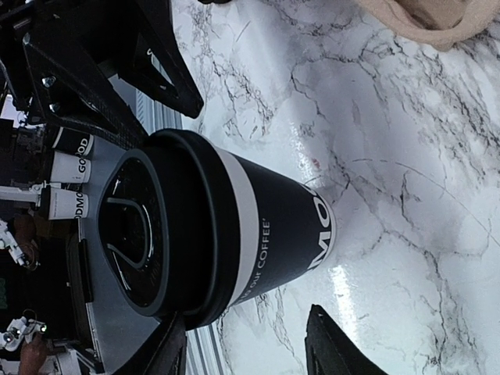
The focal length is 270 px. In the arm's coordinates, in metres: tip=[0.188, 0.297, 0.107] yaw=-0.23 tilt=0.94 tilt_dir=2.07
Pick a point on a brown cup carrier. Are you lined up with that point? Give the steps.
Brown cup carrier: pixel (440, 23)
Spot straight below the gripper: (343, 282)
Offset right in the image ≈ 0.099 m
Offset up in the image ≈ 0.163 m
Image right, in the arm's axes = (cos(yaw), sin(yaw)) = (cos(-0.23), sin(-0.23)) = (0.974, -0.228)
Image up, in the arm's axes = (-sin(yaw), cos(yaw)) = (0.228, 0.974)
Move = offset right × image right + offset up × image up = 0.099 × (0.974, -0.228) + 0.163 × (0.228, 0.974) = (0.134, 0.136) m
Goal = tip + move = (0.188, 0.297) + (0.134, 0.136) = (0.322, 0.433) m
Length of the move = √(0.134² + 0.136²) = 0.191 m
Lined up (within 0.02 m)? 0.191 ≥ 0.02, so no
